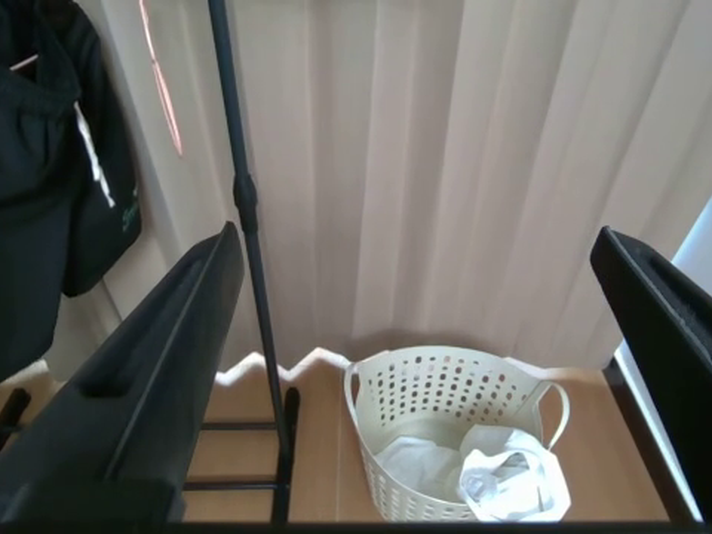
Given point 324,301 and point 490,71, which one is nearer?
point 490,71

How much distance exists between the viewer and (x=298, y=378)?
4.670 ft

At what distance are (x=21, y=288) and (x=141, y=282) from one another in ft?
1.706

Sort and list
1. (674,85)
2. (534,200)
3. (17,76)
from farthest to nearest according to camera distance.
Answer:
(534,200)
(674,85)
(17,76)

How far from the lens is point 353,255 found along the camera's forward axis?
3.777ft

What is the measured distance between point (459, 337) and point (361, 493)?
0.487 metres

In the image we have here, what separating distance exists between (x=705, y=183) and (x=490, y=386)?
653 mm

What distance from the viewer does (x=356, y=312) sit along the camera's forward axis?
128.2 centimetres

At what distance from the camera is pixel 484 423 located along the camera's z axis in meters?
1.177

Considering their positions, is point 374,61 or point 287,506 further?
point 287,506

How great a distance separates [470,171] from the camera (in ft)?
3.247

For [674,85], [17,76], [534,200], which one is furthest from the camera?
[534,200]

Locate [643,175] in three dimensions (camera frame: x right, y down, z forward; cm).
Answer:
(61.2, -19.4, 97.7)

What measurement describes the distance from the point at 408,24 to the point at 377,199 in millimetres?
362

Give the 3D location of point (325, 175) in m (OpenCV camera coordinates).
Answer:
(-0.061, -0.190, 1.010)

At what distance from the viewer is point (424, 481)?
1.141 m

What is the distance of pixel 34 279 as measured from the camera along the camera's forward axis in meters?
0.716

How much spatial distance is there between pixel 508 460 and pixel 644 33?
0.787 m

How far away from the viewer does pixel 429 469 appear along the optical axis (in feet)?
3.821

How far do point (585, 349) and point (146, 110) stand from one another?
51.24 inches

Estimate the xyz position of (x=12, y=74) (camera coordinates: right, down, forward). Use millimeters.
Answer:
(-421, -236, 606)

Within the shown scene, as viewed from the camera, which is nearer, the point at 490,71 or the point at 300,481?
the point at 490,71

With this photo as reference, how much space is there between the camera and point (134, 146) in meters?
0.979
